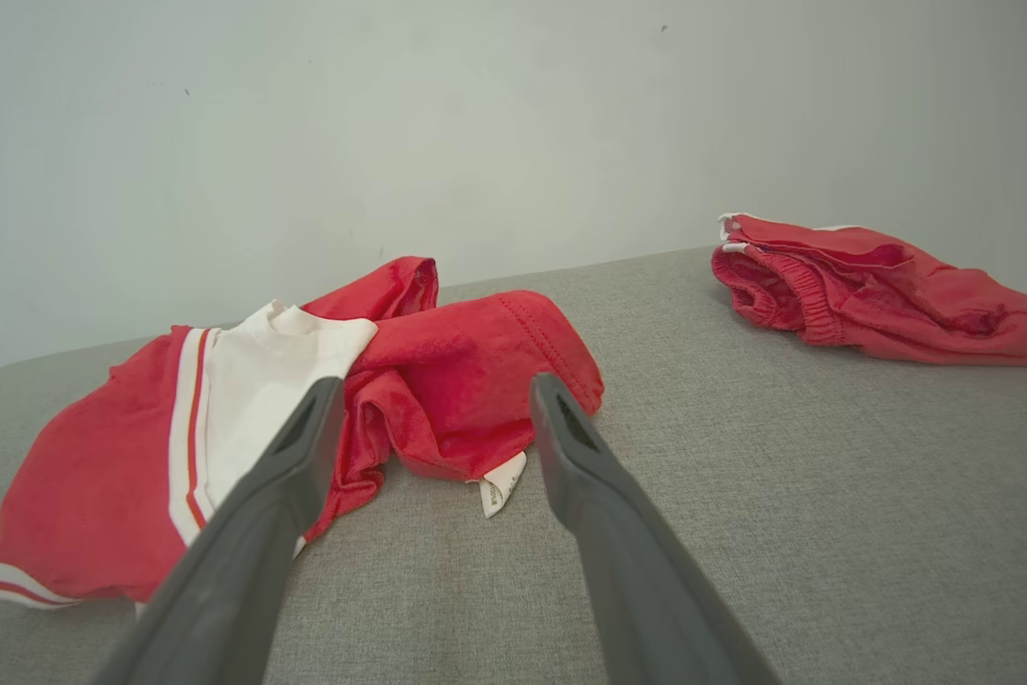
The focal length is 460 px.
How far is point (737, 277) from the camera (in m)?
0.33
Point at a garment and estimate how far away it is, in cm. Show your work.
Position in the image: (840, 285)
Opposite edges: (878, 356), (901, 241)
Size in pixels = √((901 - 878)² + (356 - 241)²) = 117 px
Actual size ≈ 6.5 cm
Distance = focal length · actual size / size in pixels = 460 · 6.5 / 117 = 25.6 cm
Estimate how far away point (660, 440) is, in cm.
23.8
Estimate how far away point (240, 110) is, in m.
0.58
